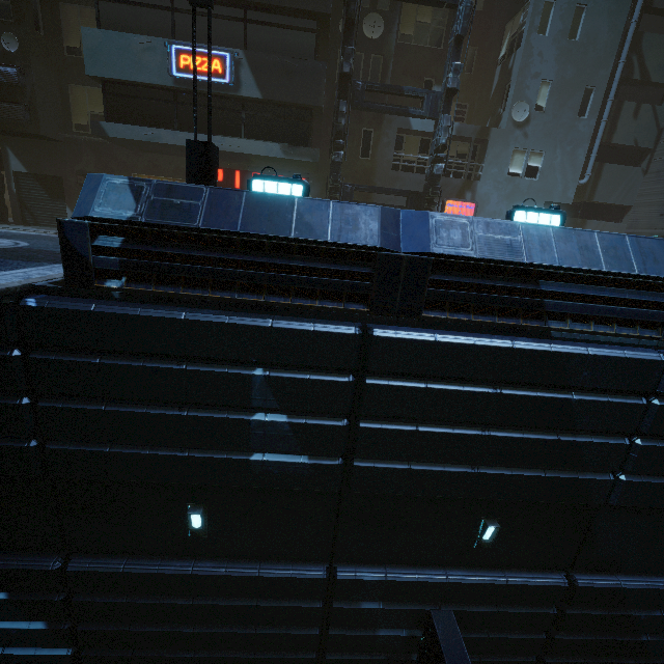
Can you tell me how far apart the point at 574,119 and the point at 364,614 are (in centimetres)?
2232

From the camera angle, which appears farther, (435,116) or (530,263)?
(435,116)

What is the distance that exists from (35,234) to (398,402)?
52.6ft

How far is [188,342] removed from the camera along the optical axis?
588cm

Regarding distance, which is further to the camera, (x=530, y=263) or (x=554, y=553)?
(x=554, y=553)

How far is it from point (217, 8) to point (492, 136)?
13.1m

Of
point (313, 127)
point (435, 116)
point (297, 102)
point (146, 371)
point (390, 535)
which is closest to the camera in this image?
point (146, 371)

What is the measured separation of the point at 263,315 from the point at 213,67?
12092 millimetres

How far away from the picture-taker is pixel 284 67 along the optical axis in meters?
12.8

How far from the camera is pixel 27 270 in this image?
6953 mm

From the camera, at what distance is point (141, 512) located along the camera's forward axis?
720 centimetres

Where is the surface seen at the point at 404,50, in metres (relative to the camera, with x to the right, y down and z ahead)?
(3.59, -14.01, 16.52)

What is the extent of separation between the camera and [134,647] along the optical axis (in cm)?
815

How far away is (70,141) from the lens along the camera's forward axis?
51.7 feet

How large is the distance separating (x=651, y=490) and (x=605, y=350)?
3798mm

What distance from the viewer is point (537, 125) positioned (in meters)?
16.4

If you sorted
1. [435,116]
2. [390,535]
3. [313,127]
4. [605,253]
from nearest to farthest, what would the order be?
[605,253] → [390,535] → [435,116] → [313,127]

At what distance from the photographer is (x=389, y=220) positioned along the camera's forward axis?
21.0 feet

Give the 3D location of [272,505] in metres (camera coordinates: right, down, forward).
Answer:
(-1.31, 3.82, 7.30)

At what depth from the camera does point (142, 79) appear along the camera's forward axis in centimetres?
1267

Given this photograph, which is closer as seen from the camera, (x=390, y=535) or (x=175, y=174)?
(x=390, y=535)

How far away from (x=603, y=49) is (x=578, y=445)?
19451mm

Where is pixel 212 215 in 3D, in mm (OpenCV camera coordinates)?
(-2135, -2079, 5914)
